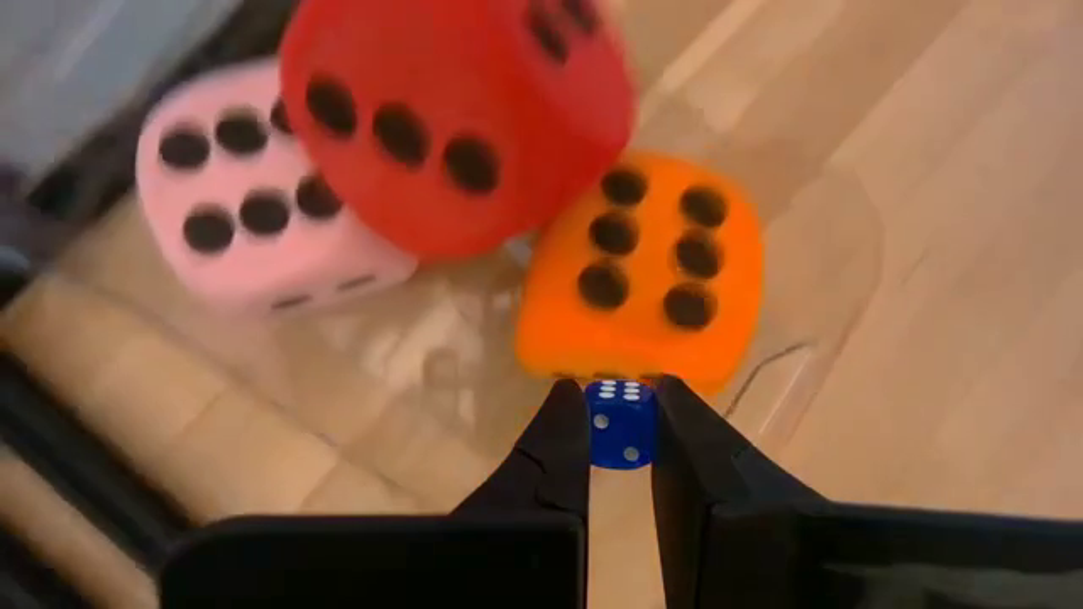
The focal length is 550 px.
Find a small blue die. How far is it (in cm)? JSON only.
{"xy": [621, 422], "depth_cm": 9.3}
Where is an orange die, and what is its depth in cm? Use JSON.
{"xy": [640, 269], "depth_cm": 20.0}
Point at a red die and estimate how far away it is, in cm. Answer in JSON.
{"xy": [450, 117], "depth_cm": 15.3}
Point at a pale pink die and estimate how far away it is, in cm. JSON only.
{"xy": [254, 193], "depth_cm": 20.0}
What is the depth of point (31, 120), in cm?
27.9
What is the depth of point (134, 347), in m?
0.280
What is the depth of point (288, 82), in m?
0.167
